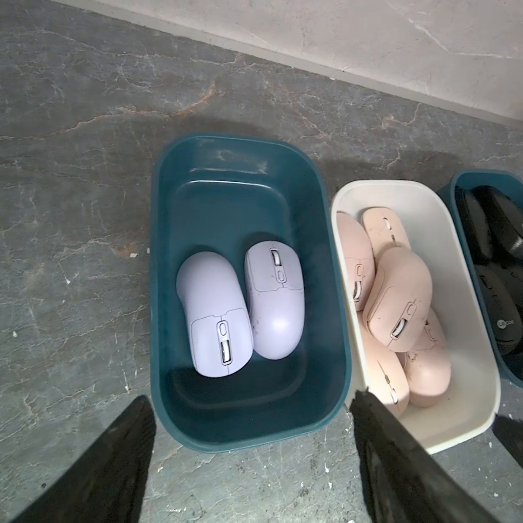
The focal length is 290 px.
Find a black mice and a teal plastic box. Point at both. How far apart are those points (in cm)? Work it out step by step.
Black mice: at (507, 325), depth ≈ 32.3 cm
Teal plastic box: at (236, 189), depth ≈ 33.3 cm
Difference in the image plane ≈ 33.1 cm
Depth difference = 33.3 - 32.3 = 1.0 cm
Distance = √(difference in the image plane² + depth difference²) = √(33.1² + 1.0²) = 33.1 cm
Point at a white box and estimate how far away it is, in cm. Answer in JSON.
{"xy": [446, 423], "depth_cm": 29.2}
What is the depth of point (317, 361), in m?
0.286
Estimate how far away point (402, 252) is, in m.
0.322
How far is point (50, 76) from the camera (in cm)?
31.0
